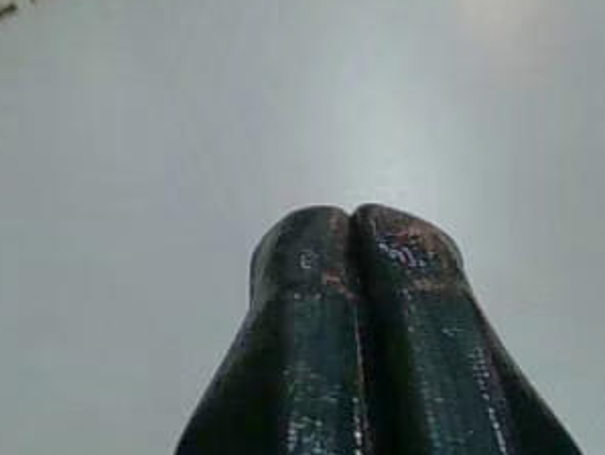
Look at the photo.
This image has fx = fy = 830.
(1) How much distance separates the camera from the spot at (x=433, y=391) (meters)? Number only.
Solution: 0.064
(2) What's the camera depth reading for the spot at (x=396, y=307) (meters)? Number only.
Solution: 0.074
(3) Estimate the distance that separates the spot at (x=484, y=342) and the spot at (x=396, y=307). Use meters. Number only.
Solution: 0.008
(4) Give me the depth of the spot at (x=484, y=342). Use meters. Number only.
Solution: 0.071
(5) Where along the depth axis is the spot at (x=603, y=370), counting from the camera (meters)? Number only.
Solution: 0.239
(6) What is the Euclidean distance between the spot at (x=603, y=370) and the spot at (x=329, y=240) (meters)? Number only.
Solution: 0.177
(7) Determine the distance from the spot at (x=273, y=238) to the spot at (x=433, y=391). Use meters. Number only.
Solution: 0.035
